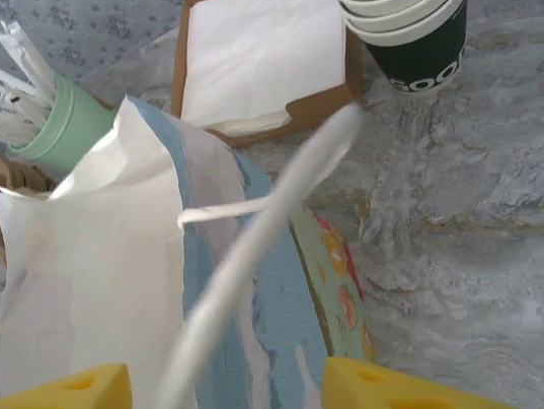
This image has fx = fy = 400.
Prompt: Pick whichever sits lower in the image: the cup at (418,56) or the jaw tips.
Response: The jaw tips.

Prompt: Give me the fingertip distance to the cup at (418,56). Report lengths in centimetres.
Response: 30.9 cm.

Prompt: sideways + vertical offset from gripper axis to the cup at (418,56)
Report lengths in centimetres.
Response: Right: 15.3 cm / up: 6.3 cm.

